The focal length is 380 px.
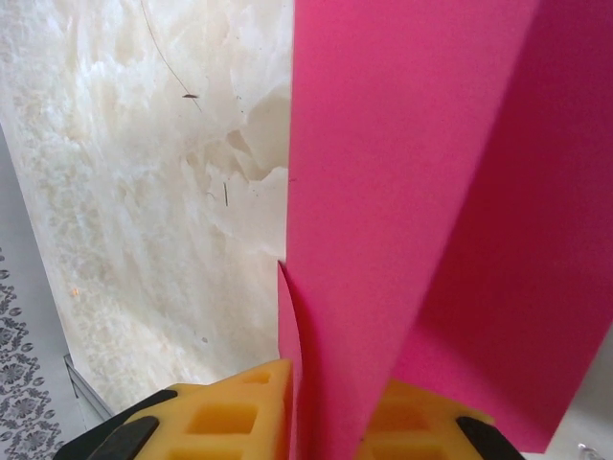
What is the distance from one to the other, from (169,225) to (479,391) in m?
0.166

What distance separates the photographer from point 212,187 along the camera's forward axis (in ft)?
0.536

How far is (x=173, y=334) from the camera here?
23.6 centimetres

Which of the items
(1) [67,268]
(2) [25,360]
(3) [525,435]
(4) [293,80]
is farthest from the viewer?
(2) [25,360]

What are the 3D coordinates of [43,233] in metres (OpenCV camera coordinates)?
(-0.313, -0.001, 0.443)

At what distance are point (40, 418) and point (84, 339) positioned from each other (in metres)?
0.265

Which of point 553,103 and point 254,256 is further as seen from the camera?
point 254,256

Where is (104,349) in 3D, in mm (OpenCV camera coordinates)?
(-203, 116, 375)

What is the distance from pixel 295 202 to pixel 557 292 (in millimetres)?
78

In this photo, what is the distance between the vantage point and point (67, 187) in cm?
32.2

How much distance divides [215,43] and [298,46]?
4.4 cm

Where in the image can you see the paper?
[383, 192]

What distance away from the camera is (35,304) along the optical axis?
54.1cm

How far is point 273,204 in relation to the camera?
5.44 inches

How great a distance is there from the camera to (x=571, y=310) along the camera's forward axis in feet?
0.253

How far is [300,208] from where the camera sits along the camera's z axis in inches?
4.93

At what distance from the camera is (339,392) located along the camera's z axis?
0.070 meters

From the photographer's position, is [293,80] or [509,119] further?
[293,80]
